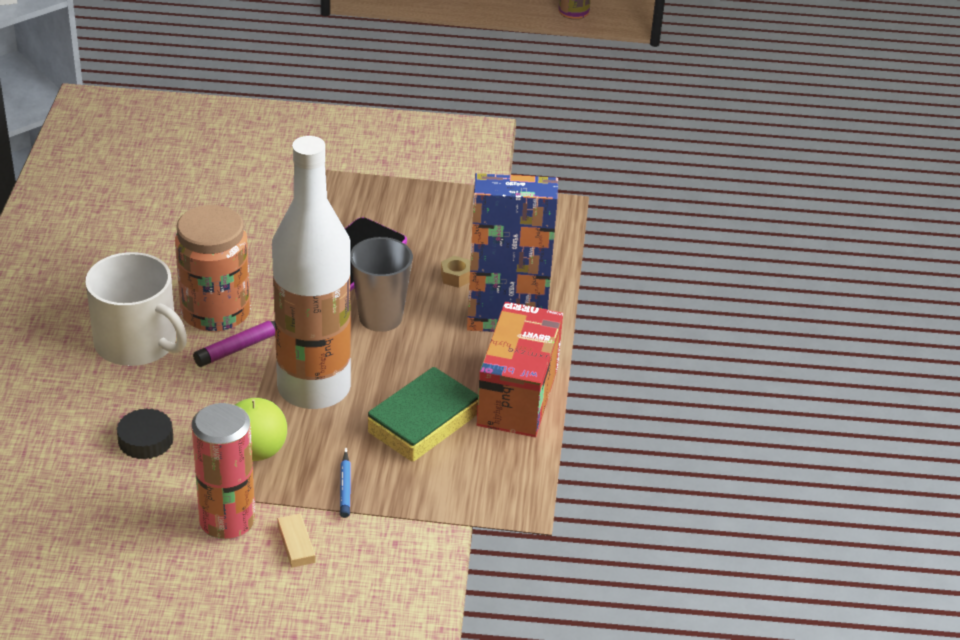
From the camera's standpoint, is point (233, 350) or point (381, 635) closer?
point (381, 635)

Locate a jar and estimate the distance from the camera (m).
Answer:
(212,268), 1.865 m

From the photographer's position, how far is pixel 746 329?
3.034 metres

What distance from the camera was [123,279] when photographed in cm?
191.0

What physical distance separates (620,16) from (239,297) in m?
2.052

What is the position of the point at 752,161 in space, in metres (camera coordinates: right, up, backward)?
(0.518, 0.301, -3.414)

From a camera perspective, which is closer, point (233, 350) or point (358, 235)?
point (233, 350)

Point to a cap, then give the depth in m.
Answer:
(145, 433), 1.778 m

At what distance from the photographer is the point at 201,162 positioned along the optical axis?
216.4 centimetres

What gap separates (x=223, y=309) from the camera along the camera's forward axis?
1.903 m

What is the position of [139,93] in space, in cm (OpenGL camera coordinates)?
(-43.1, 28.7, -227.2)

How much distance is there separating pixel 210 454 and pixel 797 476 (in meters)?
1.366

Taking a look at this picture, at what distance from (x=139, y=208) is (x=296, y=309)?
1.359 ft

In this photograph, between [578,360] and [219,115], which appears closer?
[219,115]

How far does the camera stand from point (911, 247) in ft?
10.595

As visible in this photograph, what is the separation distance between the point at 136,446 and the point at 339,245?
0.931 ft

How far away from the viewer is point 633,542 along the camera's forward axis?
2.649 meters

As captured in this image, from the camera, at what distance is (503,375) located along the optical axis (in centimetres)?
177.8

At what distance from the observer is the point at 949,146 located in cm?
348.3
